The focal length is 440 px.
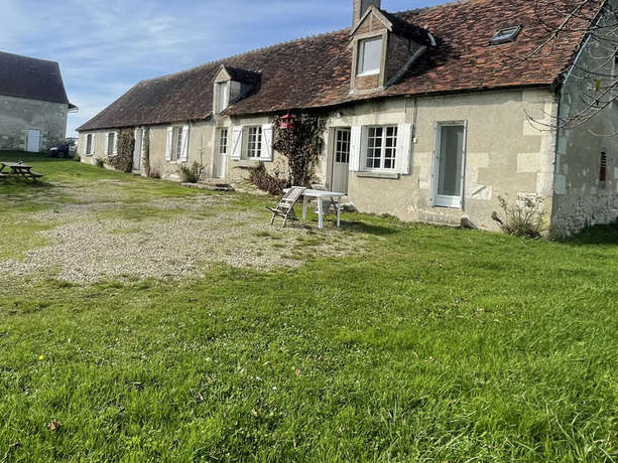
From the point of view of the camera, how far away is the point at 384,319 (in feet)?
14.6

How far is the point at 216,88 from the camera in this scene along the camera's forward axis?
55.9ft

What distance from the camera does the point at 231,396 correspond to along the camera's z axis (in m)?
2.86

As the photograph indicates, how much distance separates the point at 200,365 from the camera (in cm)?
317

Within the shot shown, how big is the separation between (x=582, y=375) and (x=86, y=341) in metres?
3.63

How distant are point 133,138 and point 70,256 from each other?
17.8 metres

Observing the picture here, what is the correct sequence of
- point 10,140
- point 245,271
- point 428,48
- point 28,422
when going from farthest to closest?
point 10,140 > point 428,48 > point 245,271 > point 28,422

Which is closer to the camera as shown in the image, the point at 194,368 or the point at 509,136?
the point at 194,368

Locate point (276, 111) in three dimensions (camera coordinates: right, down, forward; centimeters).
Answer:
(-113, -406, 1414)

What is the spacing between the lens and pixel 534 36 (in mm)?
10853

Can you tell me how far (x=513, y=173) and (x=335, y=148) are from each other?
16.3 feet

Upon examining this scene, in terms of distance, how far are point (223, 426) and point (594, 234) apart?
10566 mm

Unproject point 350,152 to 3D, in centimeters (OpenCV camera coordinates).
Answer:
(109, -234, 1262)

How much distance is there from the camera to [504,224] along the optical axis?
10.2 metres

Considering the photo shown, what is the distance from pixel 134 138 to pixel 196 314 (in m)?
20.4

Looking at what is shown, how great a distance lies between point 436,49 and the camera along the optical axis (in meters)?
12.4

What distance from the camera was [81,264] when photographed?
5.62 metres

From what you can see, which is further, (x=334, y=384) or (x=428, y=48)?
(x=428, y=48)

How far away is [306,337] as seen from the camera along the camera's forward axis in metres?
3.86

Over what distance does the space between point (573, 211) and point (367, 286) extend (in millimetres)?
7149

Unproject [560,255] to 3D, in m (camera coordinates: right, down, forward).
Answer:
(4.20, 0.29, 8.49)

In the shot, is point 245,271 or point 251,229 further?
point 251,229

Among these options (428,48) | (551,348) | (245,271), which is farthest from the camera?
(428,48)
